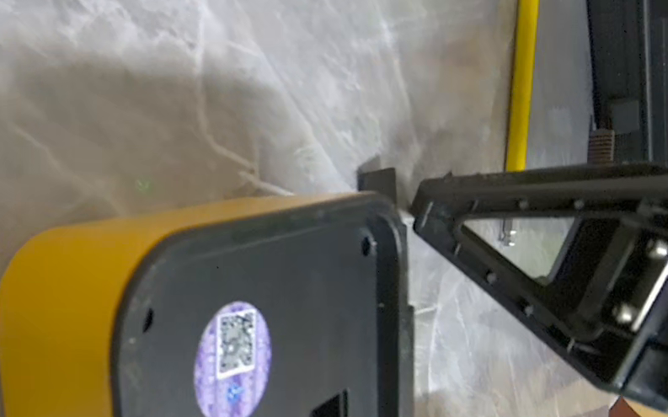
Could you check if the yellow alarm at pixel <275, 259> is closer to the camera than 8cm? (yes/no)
no
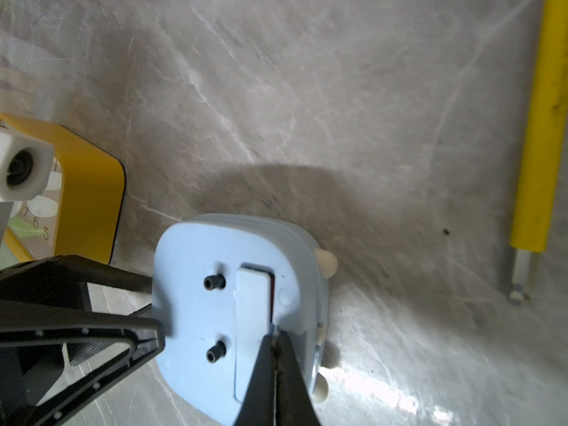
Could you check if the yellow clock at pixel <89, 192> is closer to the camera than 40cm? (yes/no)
yes
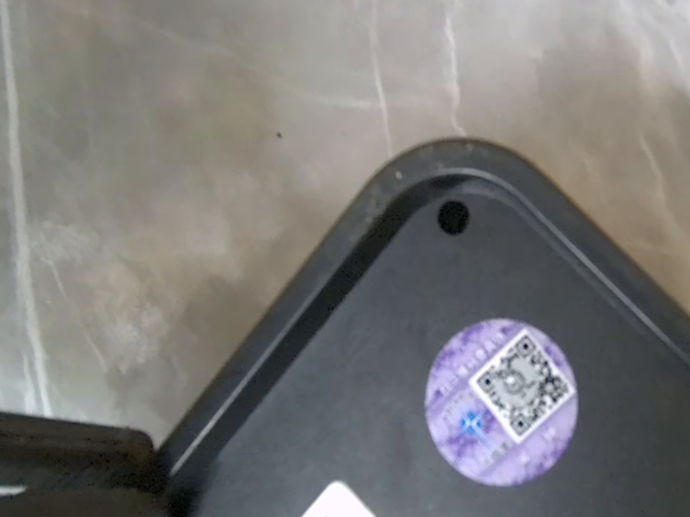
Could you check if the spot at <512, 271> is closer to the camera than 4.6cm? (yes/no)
no
